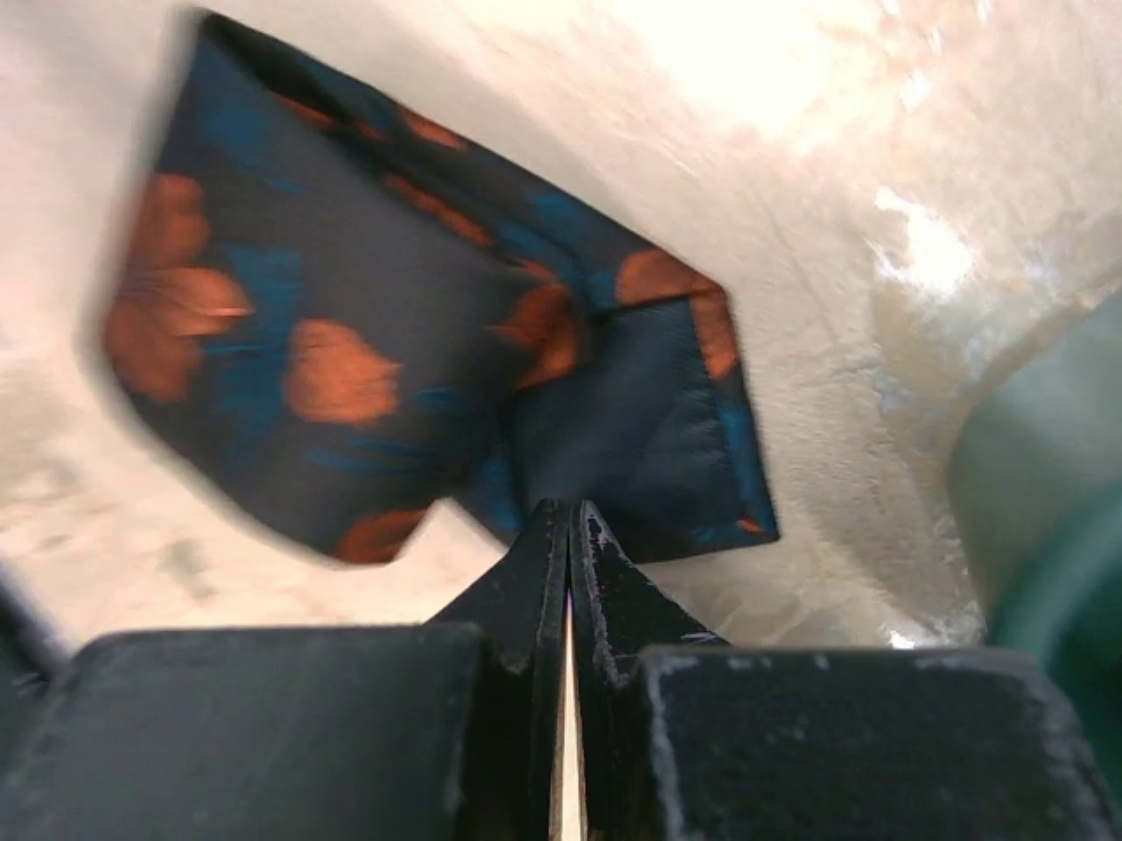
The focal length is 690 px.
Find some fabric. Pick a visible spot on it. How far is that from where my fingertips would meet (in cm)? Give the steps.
Where the fingertips would meet: pixel (568, 514), depth ≈ 14.9 cm
Fabric: pixel (369, 323), depth ≈ 11.6 cm
Ahead = object depth − fingertip depth = 11.6 − 14.9 = -3.3 cm
Right of the fingertips ≈ -3.3 cm
Down from the fingertips ≈ -3.6 cm
Distance = √(ahead² + right² + down²) = √((-3.3)² + (-3.3)² + (-3.6)²) = 5.9 cm
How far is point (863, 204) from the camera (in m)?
0.13
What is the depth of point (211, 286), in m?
0.12
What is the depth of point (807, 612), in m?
0.15
